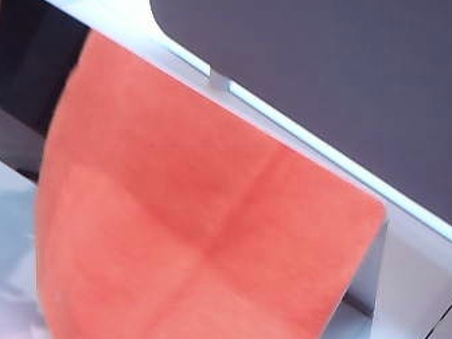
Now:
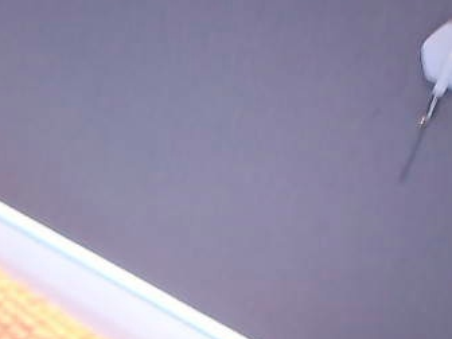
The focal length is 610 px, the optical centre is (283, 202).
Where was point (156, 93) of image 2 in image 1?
[398, 24]
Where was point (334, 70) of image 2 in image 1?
out of view
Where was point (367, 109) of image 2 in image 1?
out of view
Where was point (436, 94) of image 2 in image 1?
out of view
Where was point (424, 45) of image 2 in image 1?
out of view
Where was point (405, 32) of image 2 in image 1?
out of view
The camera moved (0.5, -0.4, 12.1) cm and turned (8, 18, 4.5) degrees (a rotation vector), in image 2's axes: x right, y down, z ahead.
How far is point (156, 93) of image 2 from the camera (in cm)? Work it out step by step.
Same point in image 1: (398, 24)
Lens distortion: small
With the camera's turn undone = (398, 24) rotated by (-8, -18, -4.5) degrees = (193, 114)
Parallax in x = 193 - 156 = 37 px
Pixels from centre = 193 - 283 = -90 px
Depth = (focal length * move right - pixels from centre * move ahead) / parallax = (610 * 0.5 - (-90) * 12.1) / 37 = (305 - (-1089)) / 37 = 1394 / 37 = 37.7 cm
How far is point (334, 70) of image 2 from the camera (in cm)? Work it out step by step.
Same point in image 1: out of view, so can't triangulate
Depth by eye ≈ 32.8 cm
